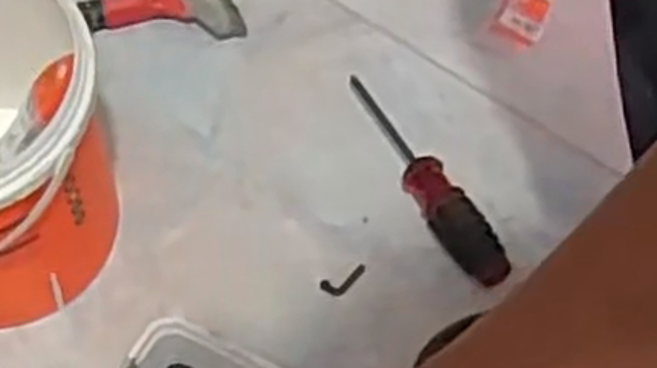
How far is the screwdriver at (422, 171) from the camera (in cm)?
77.3
